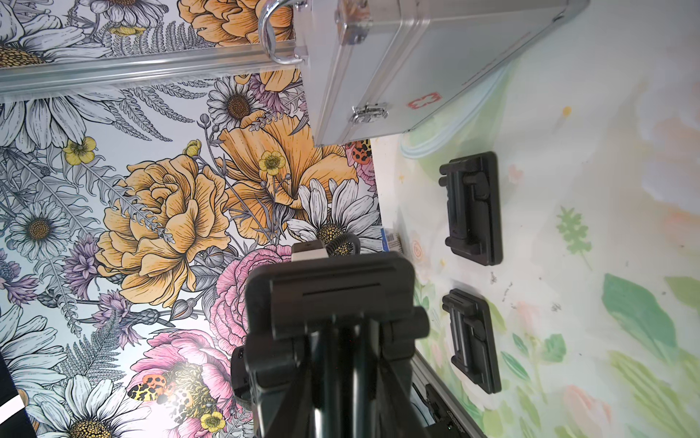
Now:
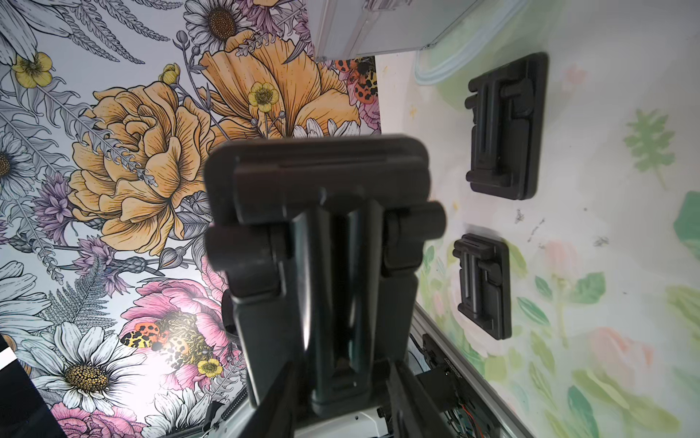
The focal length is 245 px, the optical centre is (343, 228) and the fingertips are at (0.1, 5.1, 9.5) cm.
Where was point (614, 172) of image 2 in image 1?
[554, 251]
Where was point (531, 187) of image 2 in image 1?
[497, 256]
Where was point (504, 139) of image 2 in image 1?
[471, 215]
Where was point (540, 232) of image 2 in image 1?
[510, 294]
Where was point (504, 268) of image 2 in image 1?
[487, 324]
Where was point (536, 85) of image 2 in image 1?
[489, 177]
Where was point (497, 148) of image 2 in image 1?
[466, 222]
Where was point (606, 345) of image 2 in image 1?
[575, 402]
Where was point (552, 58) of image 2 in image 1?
[499, 158]
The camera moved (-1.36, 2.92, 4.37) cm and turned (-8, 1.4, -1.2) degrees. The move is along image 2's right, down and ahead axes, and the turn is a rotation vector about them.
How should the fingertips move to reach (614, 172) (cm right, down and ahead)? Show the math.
Same point in image 1: (554, 251)
Lens distortion: small
With the camera's turn undone = (554, 251) rotated by (8, -1.4, 1.2) degrees = (543, 221)
Shift in x = 543 - 614 = -71 px
Pixels from centre = 543 - 343 = 200 px
Depth = (focal length · move right - pixels from centre · move ahead) / shift = (245 · (-1.36) - 200 · 4.37) / (-71) = (-333.2 - 874) / (-71) = -1207.2 / (-71) = 17.0 cm
Right of the camera ≈ 18.9 cm
Down from the camera ≈ -3.7 cm
Offset = (right, down, depth) - fingertips = (18.9, -3.7, 17.0) - (0.1, 5.1, 9.5) = (18.8, -8.8, 7.5) cm
Between the fingers? no
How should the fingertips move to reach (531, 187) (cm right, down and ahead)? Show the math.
Same point in image 1: (497, 256)
Lens distortion: small
With the camera's turn undone = (497, 256) rotated by (8, -1.4, 1.2) degrees = (487, 225)
Shift in x = 487 - 531 = -44 px
Pixels from centre = 487 - 343 = 144 px
Depth = (focal length · move right - pixels from centre · move ahead) / shift = (245 · (-1.36) - 144 · 4.37) / (-44) = (-333.2 - 629.28) / (-44) = -962.48 / (-44) = 21.9 cm
Right of the camera ≈ 16.8 cm
Down from the camera ≈ -3.4 cm
Offset = (right, down, depth) - fingertips = (16.8, -3.4, 21.9) - (0.1, 5.1, 9.5) = (16.7, -8.5, 12.4) cm
Between the fingers? no
